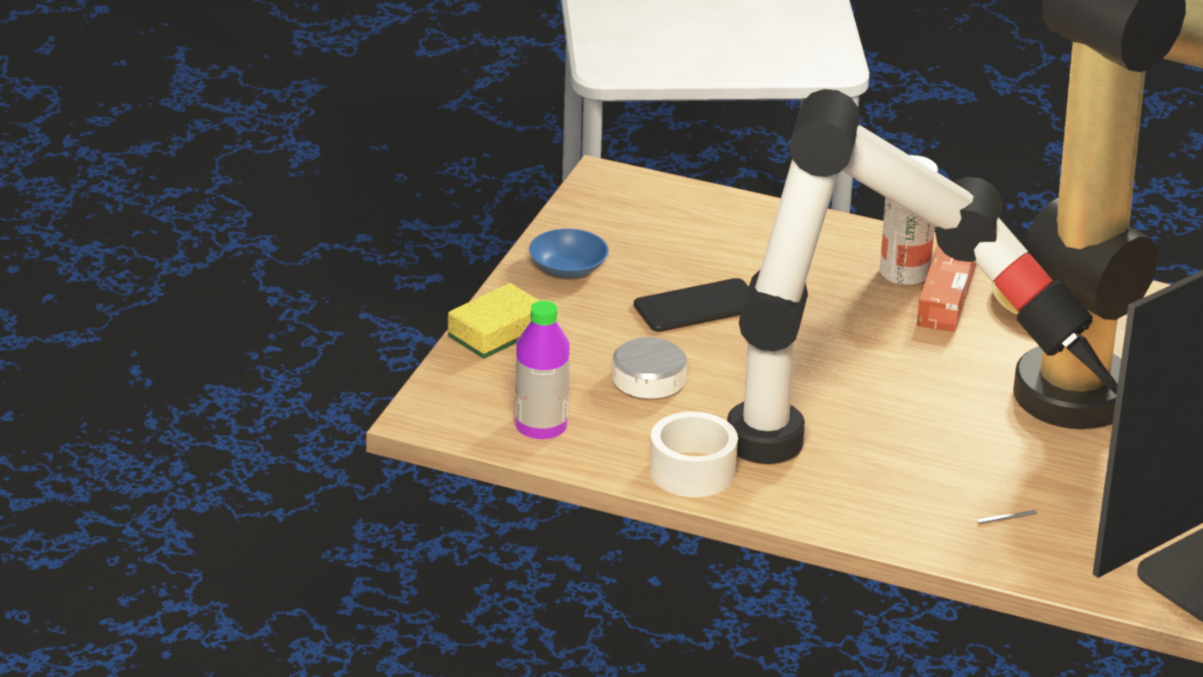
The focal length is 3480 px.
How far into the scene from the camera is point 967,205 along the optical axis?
12.409ft

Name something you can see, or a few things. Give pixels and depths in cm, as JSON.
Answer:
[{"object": "phone", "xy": [693, 304], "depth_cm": 412.2}]

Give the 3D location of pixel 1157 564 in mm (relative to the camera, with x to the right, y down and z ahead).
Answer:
(594, 241, 3719)

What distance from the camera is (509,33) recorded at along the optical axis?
6162 millimetres

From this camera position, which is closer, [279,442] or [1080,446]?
[1080,446]

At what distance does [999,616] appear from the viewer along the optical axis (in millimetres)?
4799

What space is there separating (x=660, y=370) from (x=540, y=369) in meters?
0.17

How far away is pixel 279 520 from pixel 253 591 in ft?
0.55

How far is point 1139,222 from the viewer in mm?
5683

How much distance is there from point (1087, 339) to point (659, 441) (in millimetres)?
503

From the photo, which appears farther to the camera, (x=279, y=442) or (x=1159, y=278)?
(x=1159, y=278)

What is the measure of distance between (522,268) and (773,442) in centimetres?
49.1

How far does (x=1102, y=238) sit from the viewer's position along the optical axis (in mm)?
3831

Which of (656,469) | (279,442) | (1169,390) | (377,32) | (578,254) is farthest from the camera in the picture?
(377,32)

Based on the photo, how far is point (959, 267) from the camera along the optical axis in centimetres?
415.3

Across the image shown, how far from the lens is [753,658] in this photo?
470.6cm

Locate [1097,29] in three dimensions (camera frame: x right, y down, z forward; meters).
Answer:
(0.523, -0.326, 3.665)

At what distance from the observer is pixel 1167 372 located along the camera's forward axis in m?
3.42
